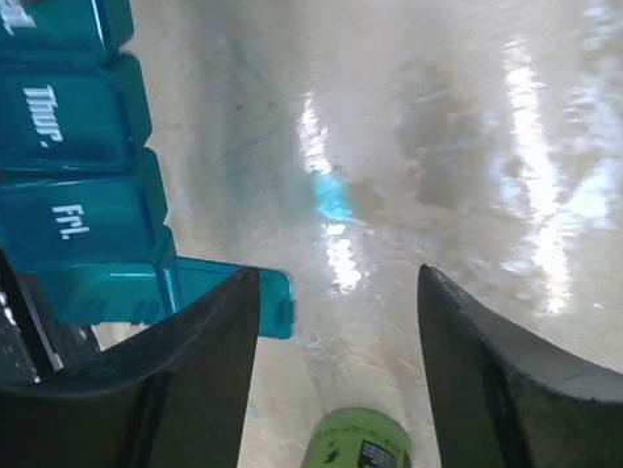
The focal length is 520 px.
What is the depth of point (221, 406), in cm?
10.1
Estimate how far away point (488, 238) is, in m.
0.208
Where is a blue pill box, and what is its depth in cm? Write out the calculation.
Pixel: (40, 118)
Edges: (51, 65), (58, 172)
Size in pixels = sqrt((58 - 51)**2 + (172 - 65)**2) = 107 px
Real size ~ 2.8 cm
Distance = focal length * real size / size in pixels = 520 * 2.8 / 107 = 13.6 cm
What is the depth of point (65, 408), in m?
0.045
